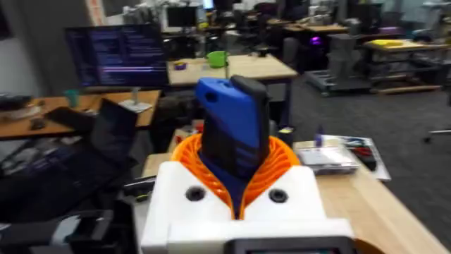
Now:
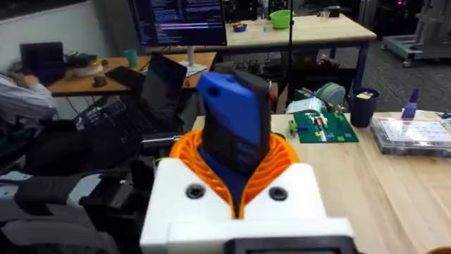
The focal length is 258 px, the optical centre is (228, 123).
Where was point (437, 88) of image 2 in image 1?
[348, 114]
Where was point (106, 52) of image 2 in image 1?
[37, 89]
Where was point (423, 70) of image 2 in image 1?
[337, 100]
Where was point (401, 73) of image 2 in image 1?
[321, 103]
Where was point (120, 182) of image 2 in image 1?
[97, 220]
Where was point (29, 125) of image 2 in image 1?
out of view
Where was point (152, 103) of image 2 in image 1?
[104, 145]
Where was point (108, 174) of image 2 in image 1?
[84, 215]
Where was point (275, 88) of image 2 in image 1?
hidden
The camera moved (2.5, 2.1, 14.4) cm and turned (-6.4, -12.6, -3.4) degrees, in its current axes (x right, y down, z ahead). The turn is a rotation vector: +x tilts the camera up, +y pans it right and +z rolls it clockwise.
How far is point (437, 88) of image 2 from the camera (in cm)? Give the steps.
Same point in image 1: (348, 114)
Lens distortion: small
With the camera's turn undone = (348, 114) rotated by (6.4, 12.6, 3.4) degrees = (429, 92)
Parallax in x = 429 − 437 = -8 px, too small to triangulate
Estimated depth ≈ 285.7 cm
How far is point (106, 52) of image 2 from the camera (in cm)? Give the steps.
Same point in image 1: (37, 89)
Lens distortion: small
With the camera's turn undone = (37, 89) rotated by (6.4, 12.6, 3.4) degrees = (113, 56)
Parallax in x = 113 − 106 = 7 px, too small to triangulate
Estimated depth ≈ 315.2 cm
